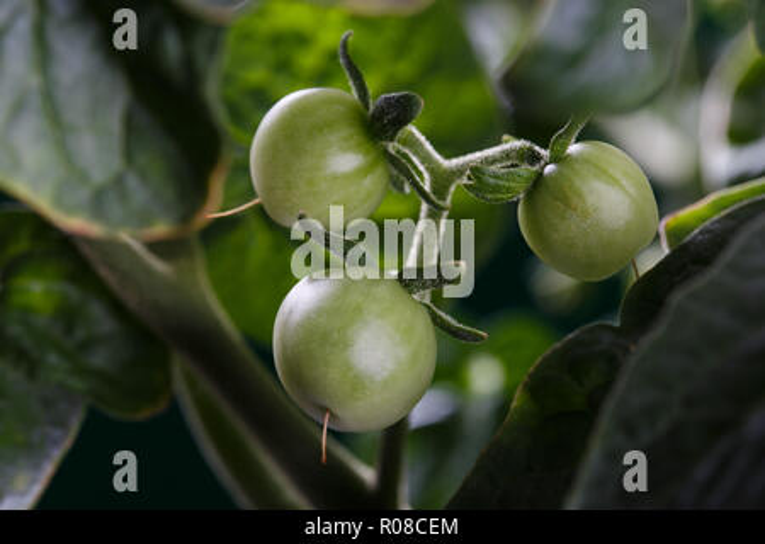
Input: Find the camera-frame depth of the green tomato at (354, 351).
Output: approx. 189 mm
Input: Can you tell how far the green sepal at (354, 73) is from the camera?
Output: approx. 199 mm
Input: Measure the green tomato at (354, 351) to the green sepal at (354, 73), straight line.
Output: approx. 43 mm
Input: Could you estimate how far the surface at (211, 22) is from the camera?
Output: approx. 179 mm
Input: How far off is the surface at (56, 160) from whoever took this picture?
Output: approx. 180 mm
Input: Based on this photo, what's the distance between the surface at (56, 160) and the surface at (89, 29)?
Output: approx. 20 mm
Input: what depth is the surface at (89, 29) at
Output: approx. 184 mm
